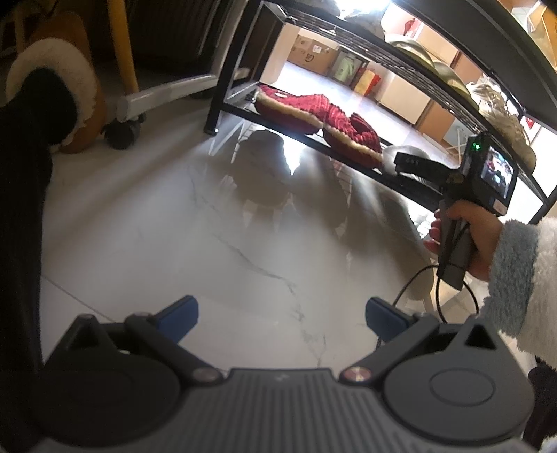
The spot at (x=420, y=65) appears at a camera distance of 29 centimeters.
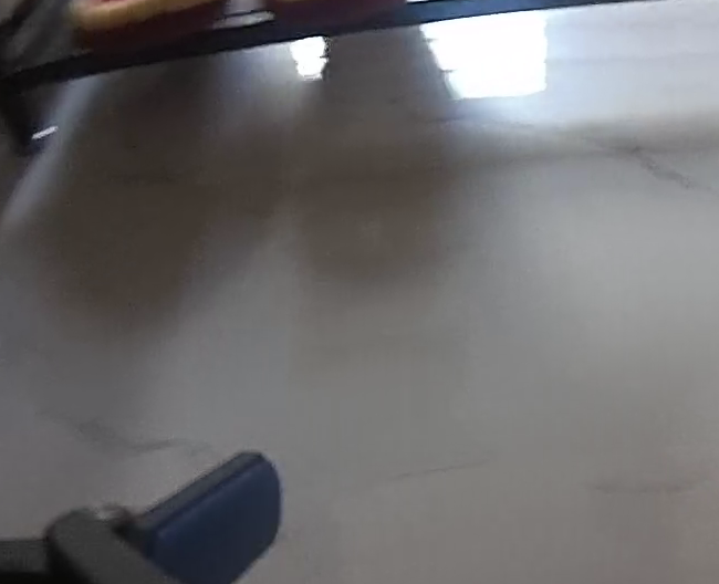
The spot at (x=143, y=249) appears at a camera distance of 45 centimeters.
